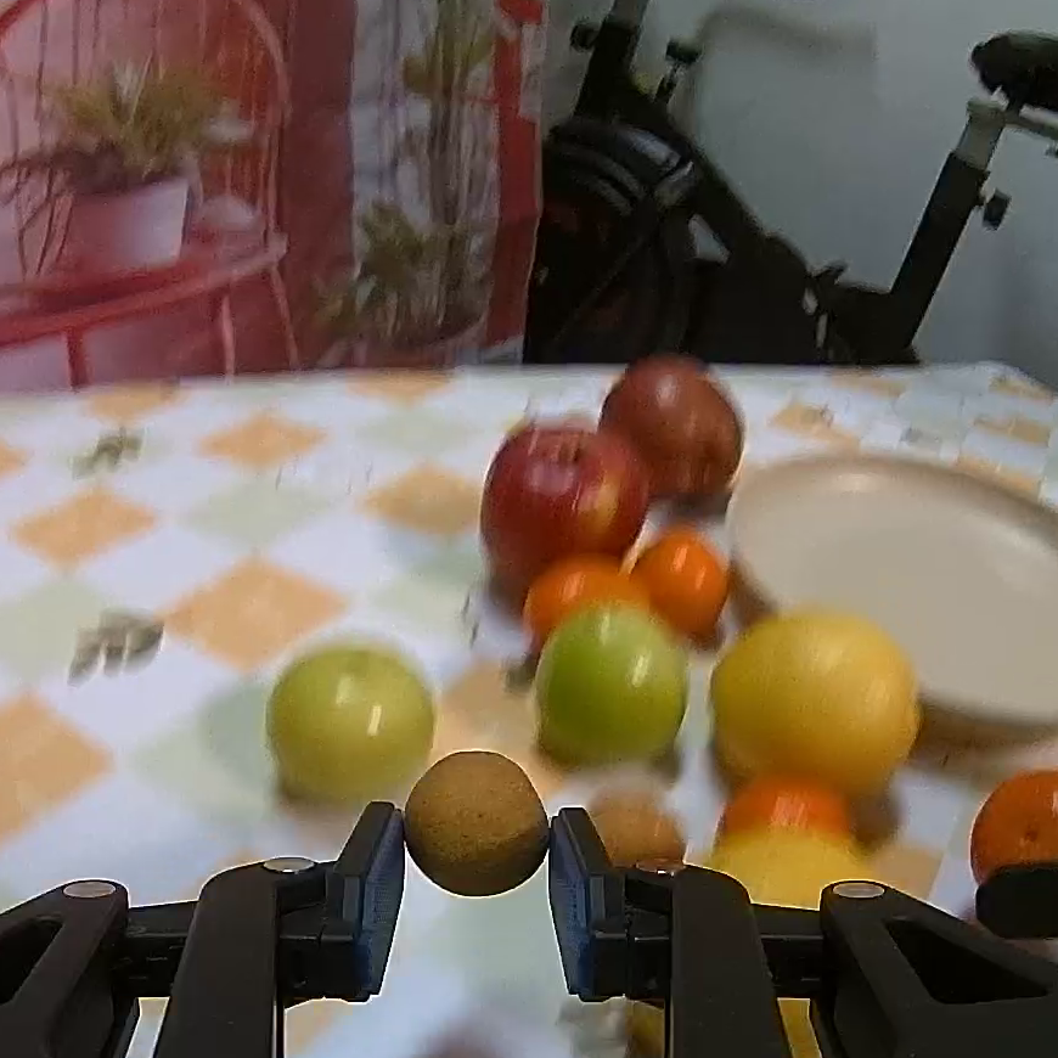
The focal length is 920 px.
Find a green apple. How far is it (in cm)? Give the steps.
Pixel: (350, 720)
Edges: (266, 722), (433, 722)
Size in pixels = 433 - 266 = 167 px
Real size ≈ 4.5 cm
Depth = focal length · real size / size in pixels = 920 · 4.5 / 167 = 24.8 cm
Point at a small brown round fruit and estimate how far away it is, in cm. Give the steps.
Pixel: (478, 829)
Edges: (476, 750), (476, 895)
Size in pixels = 895 - 750 = 145 px
Real size ≈ 2.5 cm
Depth = focal length · real size / size in pixels = 920 · 2.5 / 145 = 15.9 cm
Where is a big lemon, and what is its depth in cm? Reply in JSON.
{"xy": [809, 692], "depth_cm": 23.3}
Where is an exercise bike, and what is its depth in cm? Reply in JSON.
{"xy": [620, 280], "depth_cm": 138.9}
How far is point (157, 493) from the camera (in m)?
0.41
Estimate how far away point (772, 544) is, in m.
0.36
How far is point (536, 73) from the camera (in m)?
1.19
